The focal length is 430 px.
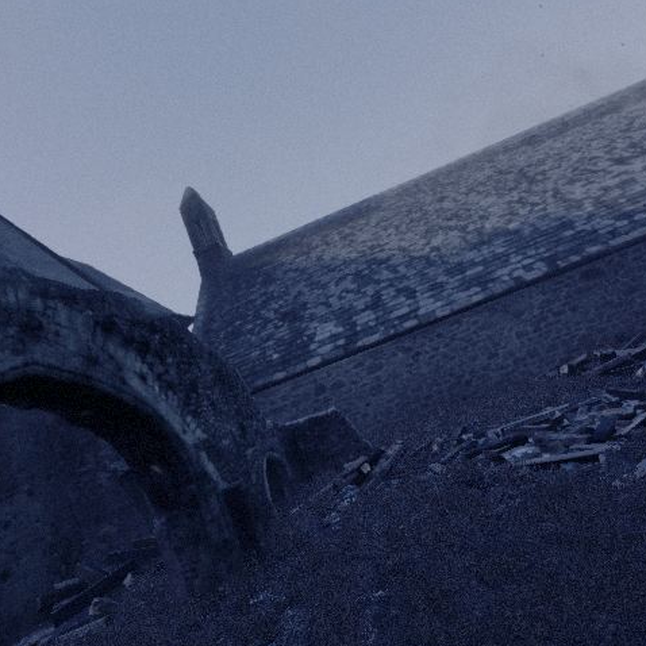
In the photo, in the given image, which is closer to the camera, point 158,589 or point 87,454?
point 158,589

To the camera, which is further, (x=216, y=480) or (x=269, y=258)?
(x=269, y=258)

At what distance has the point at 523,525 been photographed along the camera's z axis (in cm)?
476

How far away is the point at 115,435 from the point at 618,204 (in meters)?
15.1

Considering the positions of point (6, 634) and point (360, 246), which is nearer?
point (6, 634)

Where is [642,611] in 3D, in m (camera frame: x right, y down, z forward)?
(2.30, 2.08, 3.34)

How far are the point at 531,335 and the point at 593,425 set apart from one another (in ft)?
18.0

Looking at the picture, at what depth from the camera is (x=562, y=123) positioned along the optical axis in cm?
1905

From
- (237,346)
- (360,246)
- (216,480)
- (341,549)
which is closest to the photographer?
(341,549)

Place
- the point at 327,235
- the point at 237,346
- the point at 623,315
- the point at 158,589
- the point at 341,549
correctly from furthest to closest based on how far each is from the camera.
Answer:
the point at 327,235 → the point at 237,346 → the point at 623,315 → the point at 158,589 → the point at 341,549

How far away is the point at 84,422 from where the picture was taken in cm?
541

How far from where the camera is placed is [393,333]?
1283cm

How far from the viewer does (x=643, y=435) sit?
623 centimetres

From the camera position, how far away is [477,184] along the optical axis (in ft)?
57.7

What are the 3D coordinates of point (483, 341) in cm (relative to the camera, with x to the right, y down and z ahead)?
(457, 51, 1277)

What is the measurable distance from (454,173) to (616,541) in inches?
690

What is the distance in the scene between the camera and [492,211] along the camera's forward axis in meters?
15.6

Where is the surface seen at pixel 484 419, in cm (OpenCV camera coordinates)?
(357, 214, 995)

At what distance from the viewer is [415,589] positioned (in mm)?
4259

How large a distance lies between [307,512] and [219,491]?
212 centimetres

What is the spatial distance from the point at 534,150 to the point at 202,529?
61.8 feet

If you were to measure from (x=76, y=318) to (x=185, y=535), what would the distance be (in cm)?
336

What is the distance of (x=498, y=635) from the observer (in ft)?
11.7
